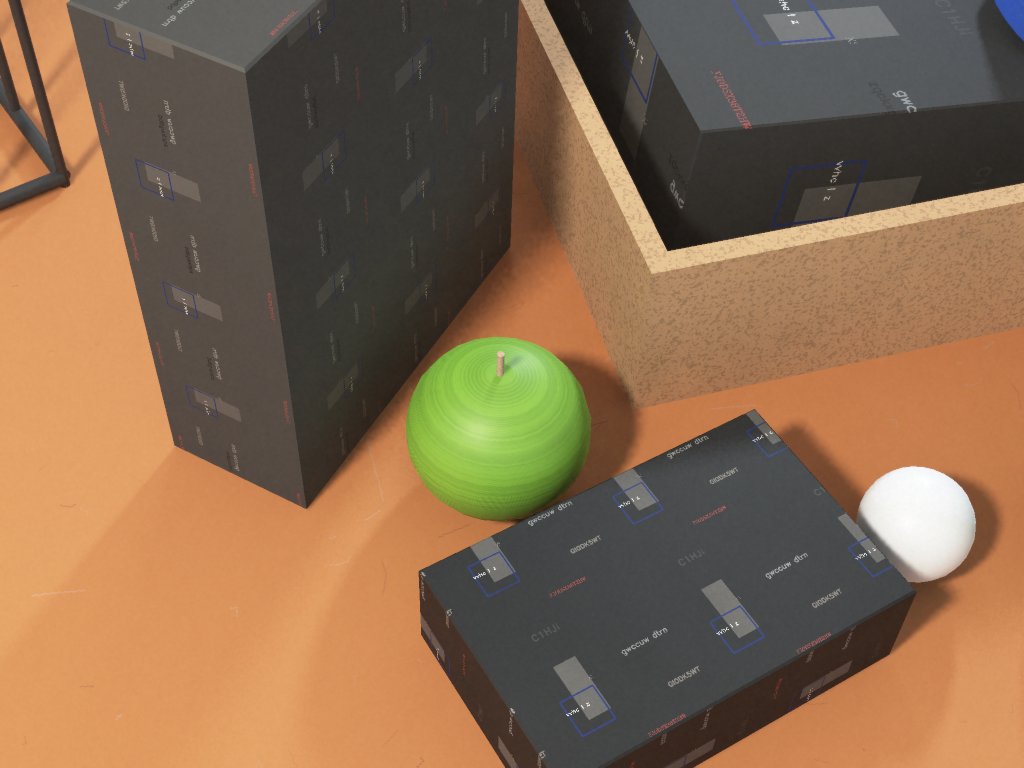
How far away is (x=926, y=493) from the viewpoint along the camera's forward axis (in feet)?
1.642

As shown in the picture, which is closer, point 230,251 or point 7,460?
point 230,251

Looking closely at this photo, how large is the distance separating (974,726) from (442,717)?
17.5cm

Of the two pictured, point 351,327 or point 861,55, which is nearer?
point 351,327

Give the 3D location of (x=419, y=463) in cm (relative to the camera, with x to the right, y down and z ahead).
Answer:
(-3.2, 2.7, 51.1)

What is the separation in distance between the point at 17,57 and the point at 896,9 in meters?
0.398

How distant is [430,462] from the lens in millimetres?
506

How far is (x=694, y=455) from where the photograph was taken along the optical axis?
506 mm

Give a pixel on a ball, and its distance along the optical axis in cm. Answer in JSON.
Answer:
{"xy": [918, 522], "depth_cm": 49.7}

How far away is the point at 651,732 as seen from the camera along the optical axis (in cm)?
44.0

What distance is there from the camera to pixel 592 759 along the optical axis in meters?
0.434

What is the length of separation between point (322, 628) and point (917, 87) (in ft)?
1.018

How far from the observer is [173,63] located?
39.8 cm

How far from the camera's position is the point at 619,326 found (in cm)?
56.6

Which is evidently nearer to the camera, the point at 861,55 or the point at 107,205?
the point at 861,55

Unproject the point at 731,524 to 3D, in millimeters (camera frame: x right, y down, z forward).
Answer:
(72, 46, 488)

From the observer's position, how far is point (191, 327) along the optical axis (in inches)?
19.24

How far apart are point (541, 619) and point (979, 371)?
0.751 feet
